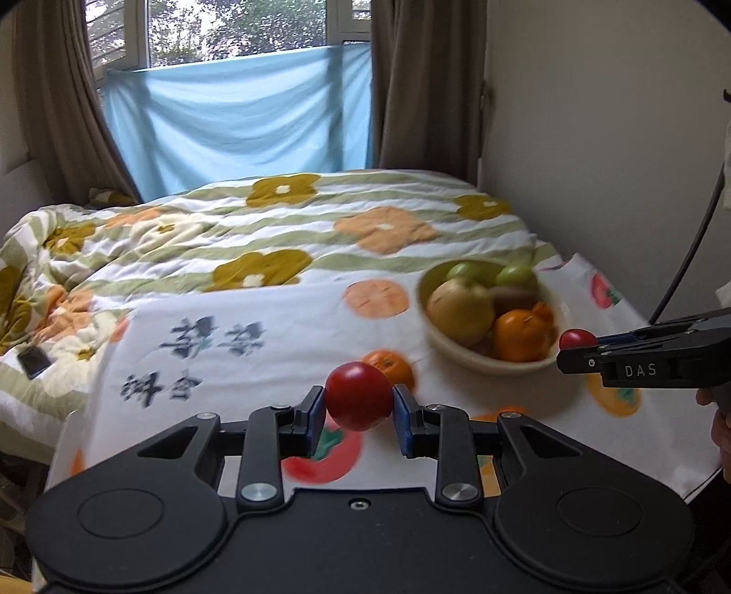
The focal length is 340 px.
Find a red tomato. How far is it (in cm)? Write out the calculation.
Pixel: (359, 399)
Edge pixels: (358, 361), (359, 430)
Size in pixels = sqrt((359 - 358)^2 + (430 - 361)^2) = 69 px
True size ≈ 3.1 cm
Depth = focal length * true size / size in pixels = 340 * 3.1 / 69 = 15.3 cm
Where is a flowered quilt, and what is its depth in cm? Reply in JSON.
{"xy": [74, 269], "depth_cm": 79.5}
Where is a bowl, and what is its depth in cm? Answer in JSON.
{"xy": [483, 363], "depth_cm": 31.3}
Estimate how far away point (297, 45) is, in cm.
118.9
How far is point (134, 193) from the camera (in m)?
1.37
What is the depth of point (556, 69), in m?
0.79
